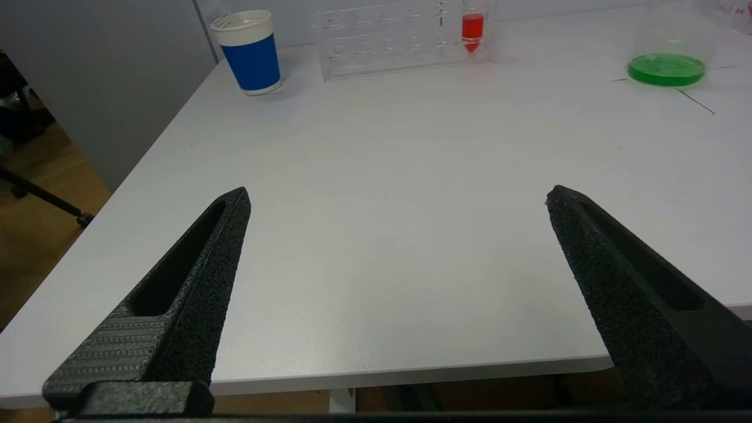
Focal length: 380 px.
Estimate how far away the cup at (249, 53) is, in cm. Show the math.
Actual size ≈ 6.6 cm
Edge pixels: (225, 57), (275, 49)
Size in the image = √((275 - 225)² + (57 - 49)²) = 51 px
Distance from the camera = focal length × actual size / size in the image = 380 × 6.6 / 51 = 49.2 cm
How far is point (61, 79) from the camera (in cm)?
79.6
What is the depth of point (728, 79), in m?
0.410
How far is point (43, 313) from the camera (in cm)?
27.9
